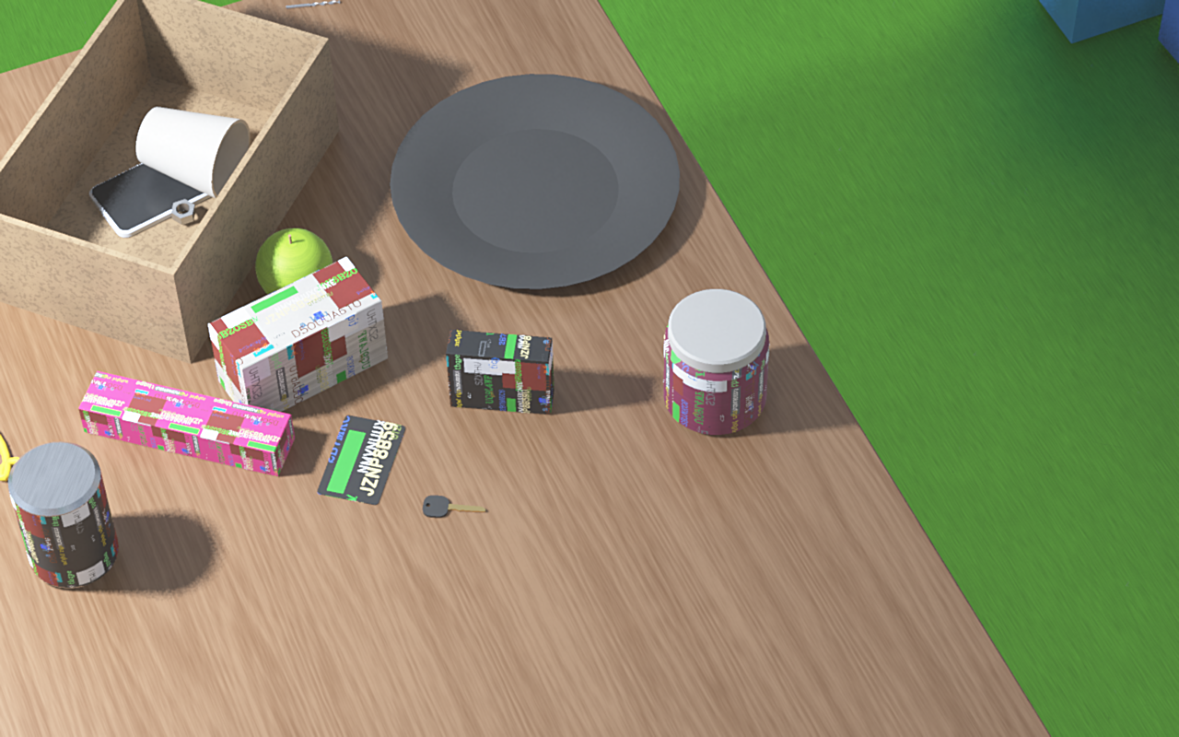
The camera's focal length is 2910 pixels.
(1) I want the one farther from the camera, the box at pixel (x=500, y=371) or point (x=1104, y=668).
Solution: Point (x=1104, y=668).
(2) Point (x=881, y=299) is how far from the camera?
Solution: 3.48 metres.
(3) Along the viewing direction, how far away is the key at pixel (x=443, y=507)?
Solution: 2.44 metres.
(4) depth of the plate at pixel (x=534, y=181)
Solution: 2.66 metres.
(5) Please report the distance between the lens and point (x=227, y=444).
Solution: 2.45 metres.
